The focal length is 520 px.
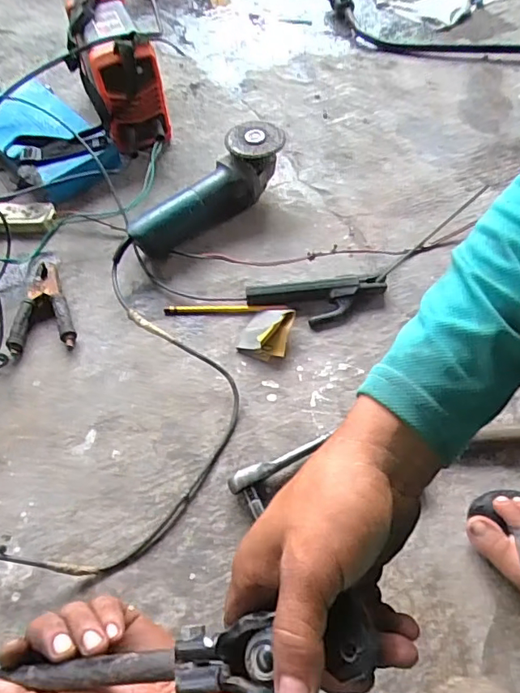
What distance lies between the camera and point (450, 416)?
10.80 inches

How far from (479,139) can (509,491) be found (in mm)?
654

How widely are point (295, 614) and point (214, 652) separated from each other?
59mm

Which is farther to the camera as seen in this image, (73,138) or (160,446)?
(73,138)

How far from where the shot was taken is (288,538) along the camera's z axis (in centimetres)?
24.7

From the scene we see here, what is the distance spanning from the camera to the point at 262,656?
25.0 cm

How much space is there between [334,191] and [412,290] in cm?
23.5

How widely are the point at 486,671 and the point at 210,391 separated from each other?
0.409 m

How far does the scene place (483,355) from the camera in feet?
0.898

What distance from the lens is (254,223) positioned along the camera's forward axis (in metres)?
0.826

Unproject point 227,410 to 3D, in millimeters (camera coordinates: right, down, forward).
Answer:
(-41, 80, 647)

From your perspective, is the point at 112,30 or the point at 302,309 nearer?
the point at 302,309

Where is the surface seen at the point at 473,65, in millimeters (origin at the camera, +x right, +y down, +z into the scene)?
(431, -569, 1060)

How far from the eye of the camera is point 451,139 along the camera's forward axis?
95.5cm

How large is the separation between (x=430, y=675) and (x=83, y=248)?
0.700 m

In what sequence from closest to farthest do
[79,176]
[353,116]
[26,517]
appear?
[26,517], [79,176], [353,116]

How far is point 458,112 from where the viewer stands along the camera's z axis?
0.987 meters

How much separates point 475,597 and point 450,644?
2.02 inches

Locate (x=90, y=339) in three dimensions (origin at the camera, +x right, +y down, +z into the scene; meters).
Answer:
(-0.233, -0.009, 0.719)

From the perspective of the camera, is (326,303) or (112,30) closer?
(326,303)

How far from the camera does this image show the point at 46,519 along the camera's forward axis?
0.587 meters

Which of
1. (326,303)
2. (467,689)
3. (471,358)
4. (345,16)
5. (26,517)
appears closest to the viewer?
(471,358)

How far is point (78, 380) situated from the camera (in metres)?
0.684
